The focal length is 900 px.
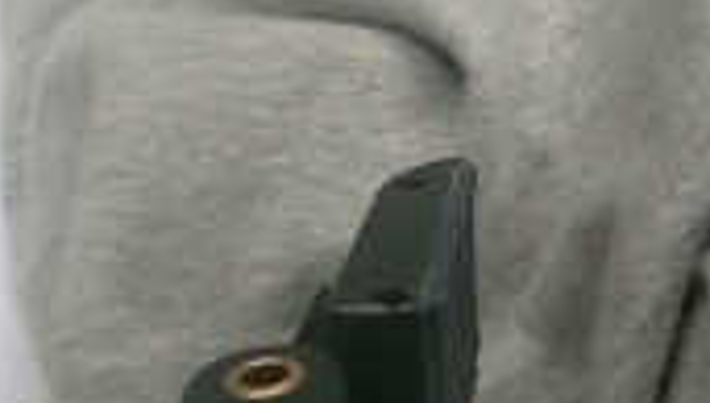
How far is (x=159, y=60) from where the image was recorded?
0.164 m

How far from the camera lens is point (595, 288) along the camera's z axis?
14.1 cm

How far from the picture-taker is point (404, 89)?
169 millimetres

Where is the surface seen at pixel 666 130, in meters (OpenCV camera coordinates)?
(0.051, -0.012, 0.144)

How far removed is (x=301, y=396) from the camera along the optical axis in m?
0.077

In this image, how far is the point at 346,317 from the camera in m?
0.082

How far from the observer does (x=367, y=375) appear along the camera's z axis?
0.083 m

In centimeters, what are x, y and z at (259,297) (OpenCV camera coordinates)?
(-1.4, 1.5, 14.4)

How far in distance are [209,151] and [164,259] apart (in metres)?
0.019

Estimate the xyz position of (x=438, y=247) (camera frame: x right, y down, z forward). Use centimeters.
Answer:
(0.9, 0.5, 9.3)

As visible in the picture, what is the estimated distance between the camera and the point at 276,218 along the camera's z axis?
0.496ft

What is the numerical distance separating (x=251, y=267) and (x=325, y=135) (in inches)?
1.12

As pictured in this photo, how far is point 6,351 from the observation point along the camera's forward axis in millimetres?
166

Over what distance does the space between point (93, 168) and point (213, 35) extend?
0.108ft

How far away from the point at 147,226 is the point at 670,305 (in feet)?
0.263

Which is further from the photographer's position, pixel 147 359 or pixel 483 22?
pixel 483 22

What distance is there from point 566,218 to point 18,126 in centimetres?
10.2

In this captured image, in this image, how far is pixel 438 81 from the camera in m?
0.171

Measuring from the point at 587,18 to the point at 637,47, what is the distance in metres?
0.013
